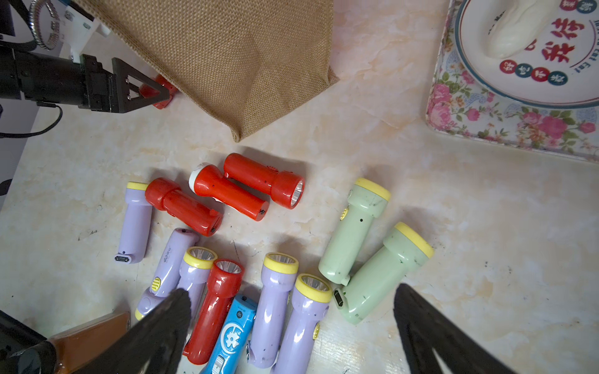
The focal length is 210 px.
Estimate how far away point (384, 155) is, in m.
0.294
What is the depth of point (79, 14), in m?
0.287
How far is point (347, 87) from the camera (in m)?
0.324
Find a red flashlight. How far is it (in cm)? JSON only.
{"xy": [223, 283], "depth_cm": 27.2}
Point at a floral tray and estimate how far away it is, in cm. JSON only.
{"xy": [466, 112], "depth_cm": 27.6}
